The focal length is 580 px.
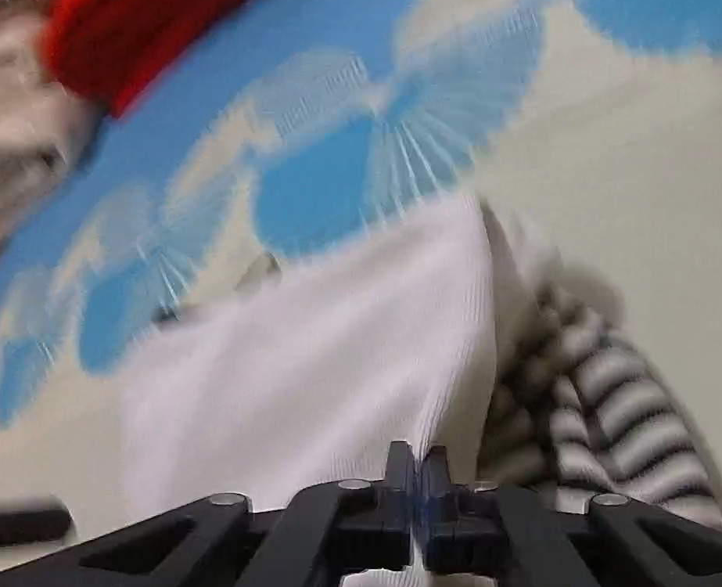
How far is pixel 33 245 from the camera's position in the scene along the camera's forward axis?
93.5 centimetres

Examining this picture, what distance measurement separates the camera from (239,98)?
0.610 m

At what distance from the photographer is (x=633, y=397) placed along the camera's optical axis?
164mm

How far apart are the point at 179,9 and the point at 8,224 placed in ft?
2.121

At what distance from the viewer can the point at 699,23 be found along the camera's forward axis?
25.4 cm

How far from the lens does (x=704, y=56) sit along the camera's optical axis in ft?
0.799

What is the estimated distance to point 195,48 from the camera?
83.5 centimetres

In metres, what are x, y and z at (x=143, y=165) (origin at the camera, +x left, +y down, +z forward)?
(0.288, -0.168, 0.709)

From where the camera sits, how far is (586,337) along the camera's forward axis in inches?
7.14

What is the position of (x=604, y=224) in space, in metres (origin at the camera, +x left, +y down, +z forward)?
(-0.108, -0.032, 0.241)

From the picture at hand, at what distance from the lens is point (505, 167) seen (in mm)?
300

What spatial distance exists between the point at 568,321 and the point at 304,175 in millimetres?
291

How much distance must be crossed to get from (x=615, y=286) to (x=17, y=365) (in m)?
0.774

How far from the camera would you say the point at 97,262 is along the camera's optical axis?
2.135ft

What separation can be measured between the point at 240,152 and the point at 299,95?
78 mm

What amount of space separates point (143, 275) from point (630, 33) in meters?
0.471

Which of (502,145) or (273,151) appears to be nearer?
(502,145)

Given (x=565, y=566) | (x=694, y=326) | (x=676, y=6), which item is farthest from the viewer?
(x=676, y=6)

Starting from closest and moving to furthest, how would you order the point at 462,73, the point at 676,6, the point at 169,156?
the point at 676,6, the point at 462,73, the point at 169,156

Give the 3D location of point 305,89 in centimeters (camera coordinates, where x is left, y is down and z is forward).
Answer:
(5.4, -18.9, 51.3)

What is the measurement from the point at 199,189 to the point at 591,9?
1.308ft

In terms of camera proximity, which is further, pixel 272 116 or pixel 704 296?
pixel 272 116

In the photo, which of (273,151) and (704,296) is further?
(273,151)
